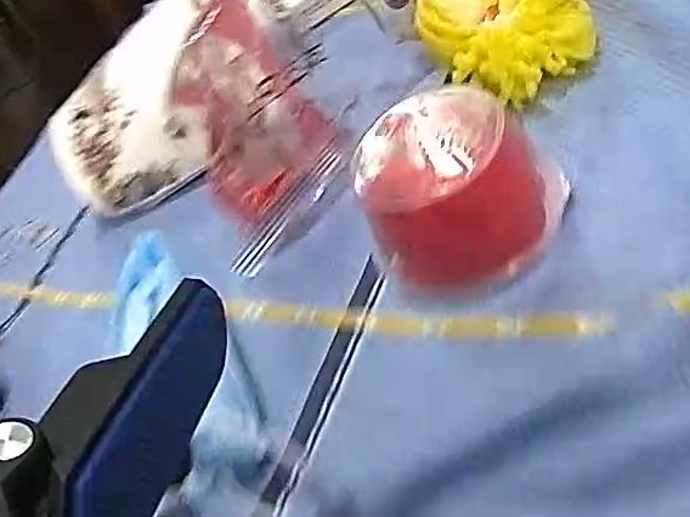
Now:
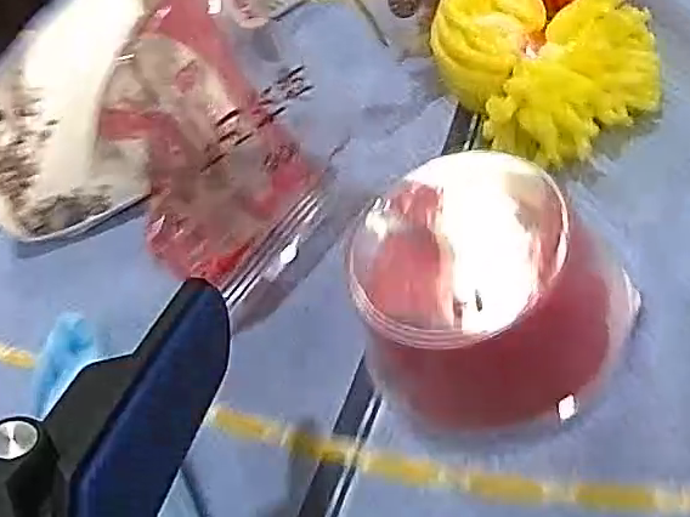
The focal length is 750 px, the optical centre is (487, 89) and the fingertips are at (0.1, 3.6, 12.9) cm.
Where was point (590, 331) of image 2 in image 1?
[532, 210]
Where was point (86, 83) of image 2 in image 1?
[156, 81]
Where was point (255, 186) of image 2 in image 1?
[288, 138]
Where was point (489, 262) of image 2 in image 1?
[446, 152]
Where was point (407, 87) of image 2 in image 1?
[409, 69]
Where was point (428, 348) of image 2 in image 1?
[405, 213]
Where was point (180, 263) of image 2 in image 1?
[233, 199]
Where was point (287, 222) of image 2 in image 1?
[315, 168]
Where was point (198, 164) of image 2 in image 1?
[244, 119]
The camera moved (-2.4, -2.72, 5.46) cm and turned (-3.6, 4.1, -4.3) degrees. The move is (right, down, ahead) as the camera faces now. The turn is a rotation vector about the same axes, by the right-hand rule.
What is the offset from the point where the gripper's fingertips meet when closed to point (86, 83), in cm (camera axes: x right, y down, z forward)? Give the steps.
Match in image 1: (156, 81)
Lens distortion: significant, but it mostly cancels in the depth
Without the rotation = (156, 81) rotated by (3.6, -4.1, 4.3) degrees = (92, 5)
Parallax in y = 5 - 83 = -78 px
Pixels from centre = 5 - 89 = -84 px
Depth = (focal length × move down - pixels from centre × move ahead) / parallax = (750 × (-2.72) - (-84) × 5.46) / (-78) = (-2040 - (-458.64)) / (-78) = -1581.36 / (-78) = 20.3 cm
Right of the camera ≈ -12.1 cm
Down from the camera ≈ -0.2 cm
From the fingertips = (right, down, depth) - fingertips = (-12.1, -0.2, 20.3) - (0.1, 3.6, 12.9) = (-12.2, -3.8, 7.4) cm
If I closed now, would that point be between the fingertips? no
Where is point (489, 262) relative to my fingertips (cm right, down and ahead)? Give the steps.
Match in image 1: (446, 152)
Lens distortion: small
Without the rotation = (446, 152) rotated by (3.6, -4.1, 4.3) degrees = (389, 100)
Parallax in y = 100 - 262 = -162 px
Pixels from centre = 100 - 89 = 11 px
Depth = (focal length × move down - pixels from centre × move ahead) / parallax = (750 × (-2.72) - 11 × 5.46) / (-162) = (-2040 - 60.06) / (-162) = -2100.06 / (-162) = 13.0 cm
Right of the camera = (x - centre x) × depth / focal length = (489 - 487) × 13.0 / 750 = 0.0 cm
Down from the camera = (y - centre y) × depth / focal length = (262 - 89) × 13.0 / 750 = 3.0 cm
From the fingertips = (right, down, depth) - fingertips = (0.0, 3.0, 13.0) - (0.1, 3.6, 12.9) = (-0.1, -0.6, 0.1) cm
If I closed now, would that point be between the fingertips? yes
